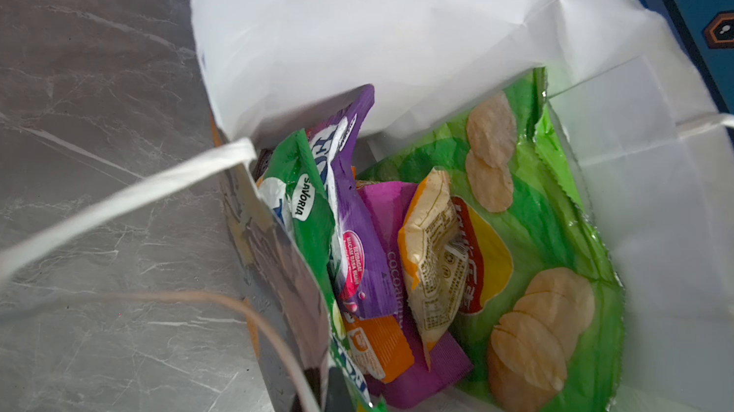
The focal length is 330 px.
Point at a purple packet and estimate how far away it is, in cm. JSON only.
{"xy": [358, 268], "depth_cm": 17.1}
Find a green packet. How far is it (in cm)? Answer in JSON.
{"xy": [536, 328], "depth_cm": 18.3}
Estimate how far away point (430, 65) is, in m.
0.186
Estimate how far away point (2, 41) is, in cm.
30.3
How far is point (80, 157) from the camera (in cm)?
30.3
